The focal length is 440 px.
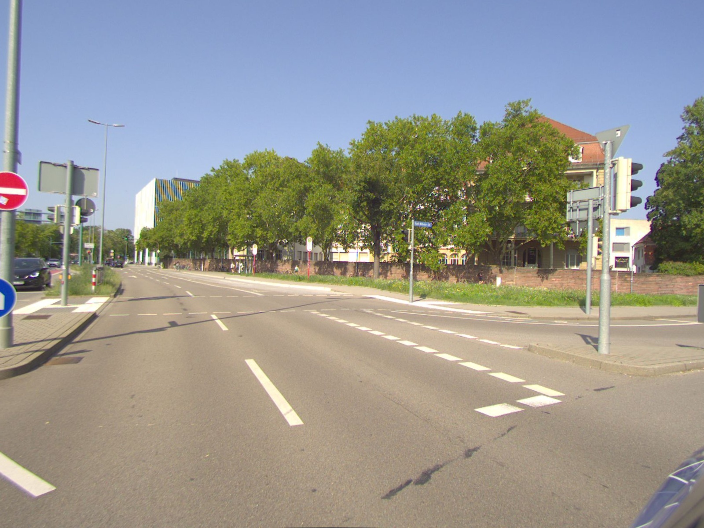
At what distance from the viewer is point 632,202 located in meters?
7.25

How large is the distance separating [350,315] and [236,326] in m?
3.66

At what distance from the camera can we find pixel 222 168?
233 feet

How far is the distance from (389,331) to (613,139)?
549cm

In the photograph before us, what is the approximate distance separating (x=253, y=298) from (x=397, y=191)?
64.1ft

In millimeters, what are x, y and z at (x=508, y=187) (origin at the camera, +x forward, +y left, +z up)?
(47745, -16823, 7899)

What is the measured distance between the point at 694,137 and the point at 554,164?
22.7 metres

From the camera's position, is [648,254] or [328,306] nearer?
[328,306]

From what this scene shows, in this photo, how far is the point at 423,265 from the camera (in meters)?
51.3

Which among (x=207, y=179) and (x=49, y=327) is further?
(x=207, y=179)

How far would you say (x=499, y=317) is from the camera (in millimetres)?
15353

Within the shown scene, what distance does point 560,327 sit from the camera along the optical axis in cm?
1267

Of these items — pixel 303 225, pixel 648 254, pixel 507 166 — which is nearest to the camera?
pixel 507 166

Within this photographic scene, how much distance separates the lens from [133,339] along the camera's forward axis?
26.8ft

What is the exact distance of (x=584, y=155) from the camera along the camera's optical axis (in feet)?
149

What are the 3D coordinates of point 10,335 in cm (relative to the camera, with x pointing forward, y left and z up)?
(747, 603, -122)

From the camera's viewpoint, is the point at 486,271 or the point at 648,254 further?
the point at 648,254

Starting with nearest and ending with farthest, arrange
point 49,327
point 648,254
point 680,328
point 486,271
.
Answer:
1. point 49,327
2. point 680,328
3. point 486,271
4. point 648,254

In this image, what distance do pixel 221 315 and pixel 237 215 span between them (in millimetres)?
51392

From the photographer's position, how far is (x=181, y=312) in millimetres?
12517

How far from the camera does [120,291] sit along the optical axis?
19794 millimetres

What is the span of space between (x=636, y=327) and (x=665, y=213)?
72193 mm

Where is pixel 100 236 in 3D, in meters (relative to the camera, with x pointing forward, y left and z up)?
(34.56, 20.40, 2.17)
